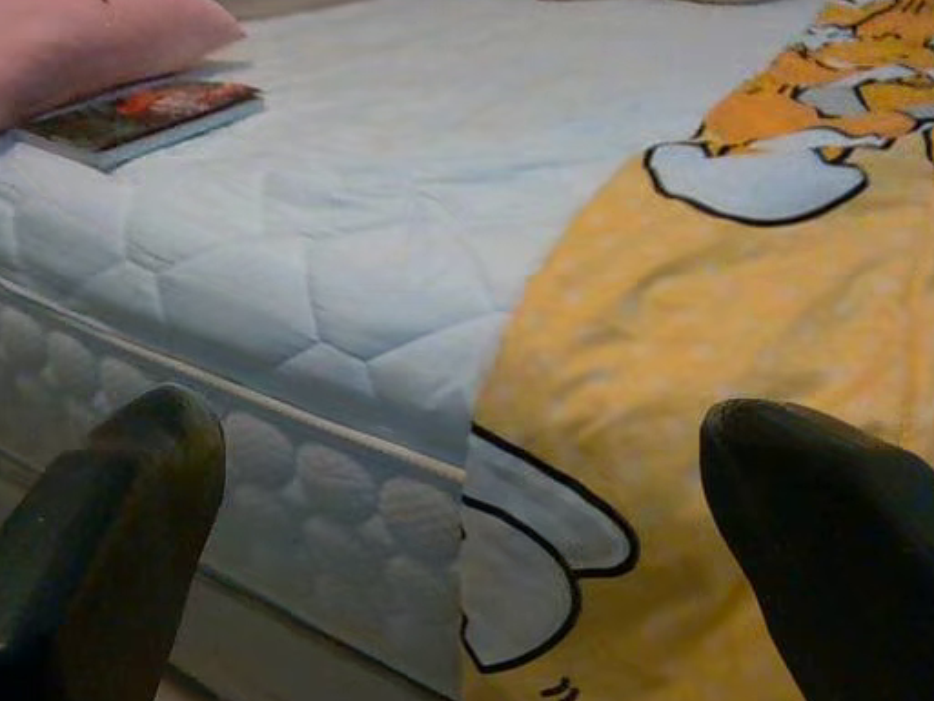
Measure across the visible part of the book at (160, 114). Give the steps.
Real size: about 21.1 cm
Opposite edges: (48, 151), (249, 86)
Apparent size = sqrt((249 - 48)^2 + (151 - 86)^2) = 211 px
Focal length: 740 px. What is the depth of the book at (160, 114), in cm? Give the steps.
Distance = focal length * real size / apparent size = 740 * 21.1 / 211 = 74.0 cm
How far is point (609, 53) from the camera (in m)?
0.89
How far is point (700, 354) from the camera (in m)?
0.36
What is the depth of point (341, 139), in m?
0.66
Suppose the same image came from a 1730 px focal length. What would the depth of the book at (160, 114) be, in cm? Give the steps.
Distance = focal length * real size / apparent size = 1730 * 21.1 / 211 = 173.0 cm
